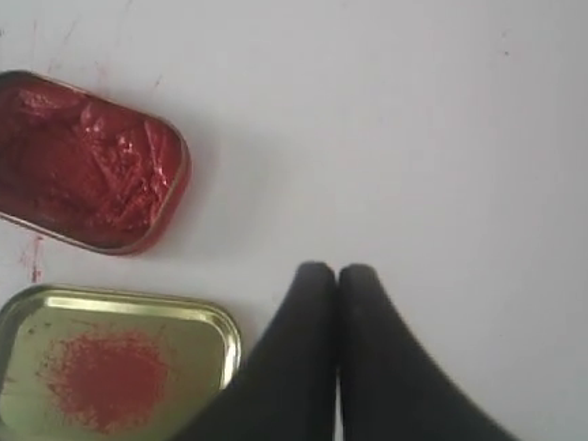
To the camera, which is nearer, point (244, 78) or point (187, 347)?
point (187, 347)

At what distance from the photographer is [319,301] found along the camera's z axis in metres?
0.108

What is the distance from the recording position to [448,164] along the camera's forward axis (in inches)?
15.63

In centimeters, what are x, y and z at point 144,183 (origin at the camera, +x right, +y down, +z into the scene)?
(-8.6, -2.2, 39.3)

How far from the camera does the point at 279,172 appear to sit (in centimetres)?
40.0

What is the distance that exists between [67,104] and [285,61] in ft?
0.432

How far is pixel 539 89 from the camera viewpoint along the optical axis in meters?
0.406

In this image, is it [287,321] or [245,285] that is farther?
[245,285]

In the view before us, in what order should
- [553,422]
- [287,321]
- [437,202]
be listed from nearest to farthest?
[287,321] < [553,422] < [437,202]

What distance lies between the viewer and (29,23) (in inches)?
17.03

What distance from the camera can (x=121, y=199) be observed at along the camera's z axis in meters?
0.393

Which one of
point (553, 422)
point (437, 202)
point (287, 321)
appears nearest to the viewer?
point (287, 321)

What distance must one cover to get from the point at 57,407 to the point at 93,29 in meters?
0.227

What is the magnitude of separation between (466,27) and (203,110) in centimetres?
17.6

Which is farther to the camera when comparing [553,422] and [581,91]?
[581,91]

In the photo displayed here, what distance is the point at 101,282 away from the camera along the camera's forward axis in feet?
1.267

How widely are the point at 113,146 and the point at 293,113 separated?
108 millimetres

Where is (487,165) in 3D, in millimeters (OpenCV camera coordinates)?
(116, -33, 396)

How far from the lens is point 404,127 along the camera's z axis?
0.404 metres

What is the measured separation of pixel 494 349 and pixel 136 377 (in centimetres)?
19.3

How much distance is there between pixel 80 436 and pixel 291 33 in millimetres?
260

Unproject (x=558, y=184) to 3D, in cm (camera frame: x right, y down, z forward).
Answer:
(15.7, -2.1, 39.1)

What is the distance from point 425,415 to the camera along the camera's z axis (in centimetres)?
7.7
